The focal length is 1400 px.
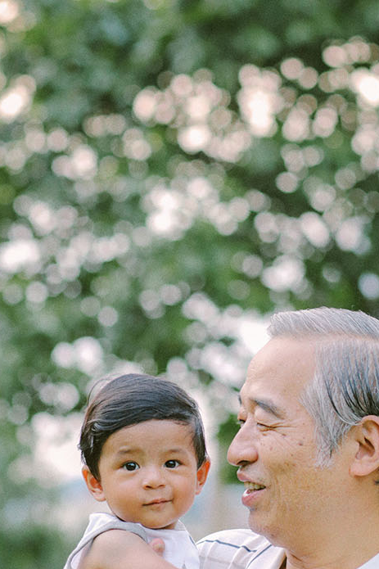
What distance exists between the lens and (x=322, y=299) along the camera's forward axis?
9.94m

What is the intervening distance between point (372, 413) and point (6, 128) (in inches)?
326

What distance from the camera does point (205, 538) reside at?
8.59 ft

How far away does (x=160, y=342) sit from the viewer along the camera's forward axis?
8.81 metres

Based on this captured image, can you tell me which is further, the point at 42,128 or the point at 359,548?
the point at 42,128

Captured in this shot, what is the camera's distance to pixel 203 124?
9894 millimetres

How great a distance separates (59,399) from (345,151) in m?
2.57

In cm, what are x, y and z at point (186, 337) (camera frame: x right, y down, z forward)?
(-2, 33, 879)

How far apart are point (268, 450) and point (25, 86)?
328 inches

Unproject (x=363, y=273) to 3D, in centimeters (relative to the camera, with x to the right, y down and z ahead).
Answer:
(128, -8, 1031)

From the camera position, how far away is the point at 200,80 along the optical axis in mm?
9850

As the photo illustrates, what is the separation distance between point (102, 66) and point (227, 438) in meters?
2.78

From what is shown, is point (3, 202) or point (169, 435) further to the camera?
point (3, 202)

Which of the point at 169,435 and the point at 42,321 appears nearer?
the point at 169,435

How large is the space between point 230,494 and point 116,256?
12.0 m

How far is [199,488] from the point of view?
2.48m

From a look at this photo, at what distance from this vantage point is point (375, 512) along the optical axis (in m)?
2.22

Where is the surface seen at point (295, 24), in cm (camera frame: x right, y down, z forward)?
(70, -170, 922)

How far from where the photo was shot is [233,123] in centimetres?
995

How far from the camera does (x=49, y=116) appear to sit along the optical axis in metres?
9.89

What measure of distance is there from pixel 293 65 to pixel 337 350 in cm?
774
